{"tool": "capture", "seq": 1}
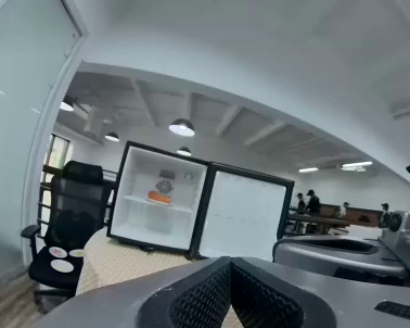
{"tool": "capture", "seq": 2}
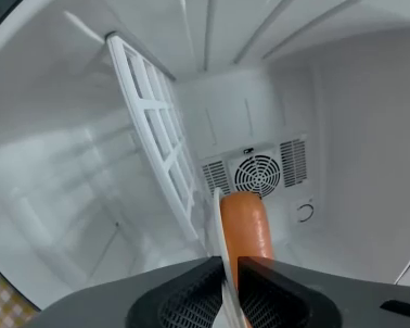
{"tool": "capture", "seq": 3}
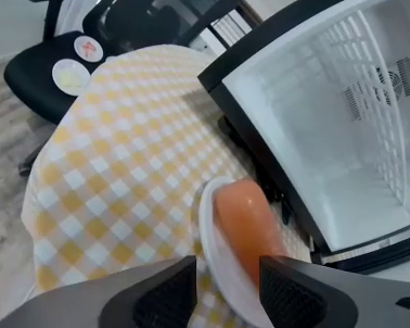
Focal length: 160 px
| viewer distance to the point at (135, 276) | 0.07 meters. |
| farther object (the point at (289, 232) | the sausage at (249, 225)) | The point at (289, 232). |
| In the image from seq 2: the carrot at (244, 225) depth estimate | 0.12 meters. |
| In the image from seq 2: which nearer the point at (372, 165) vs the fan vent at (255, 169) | The point at (372, 165). |
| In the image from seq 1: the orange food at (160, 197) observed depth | 0.80 meters. |
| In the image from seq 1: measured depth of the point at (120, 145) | 4.52 meters. |
